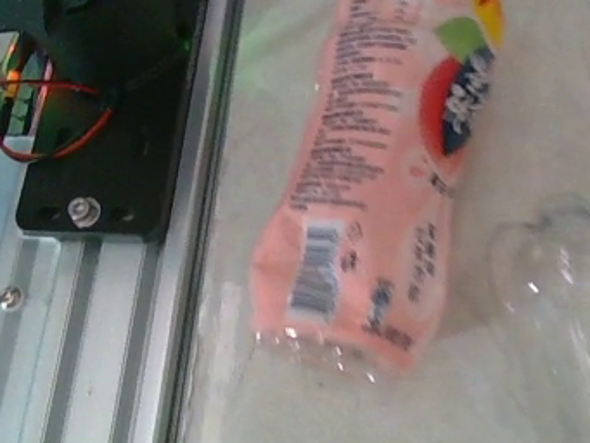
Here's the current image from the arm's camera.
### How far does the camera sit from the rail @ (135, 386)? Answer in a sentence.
The camera is 27.9 centimetres from the rail @ (135, 386).

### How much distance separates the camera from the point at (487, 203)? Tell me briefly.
Maybe 28.1 centimetres.

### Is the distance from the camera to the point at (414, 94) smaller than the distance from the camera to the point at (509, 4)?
yes

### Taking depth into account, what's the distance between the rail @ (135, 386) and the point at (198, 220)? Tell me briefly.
7.6 centimetres or so.

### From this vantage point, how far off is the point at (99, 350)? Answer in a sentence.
I'd estimate 28.9 centimetres.

